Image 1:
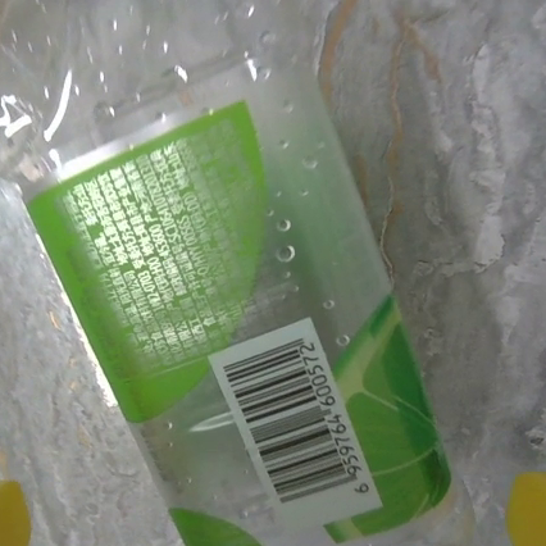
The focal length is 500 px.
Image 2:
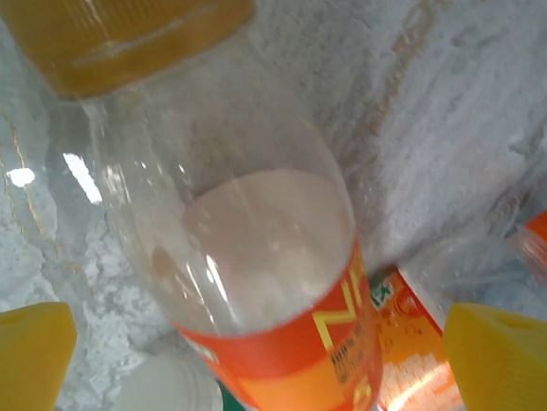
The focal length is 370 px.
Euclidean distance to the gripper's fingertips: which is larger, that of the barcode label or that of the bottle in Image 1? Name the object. bottle
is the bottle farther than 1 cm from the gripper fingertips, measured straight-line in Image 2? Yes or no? Yes
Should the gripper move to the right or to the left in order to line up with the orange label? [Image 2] right
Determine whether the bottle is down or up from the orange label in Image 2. up
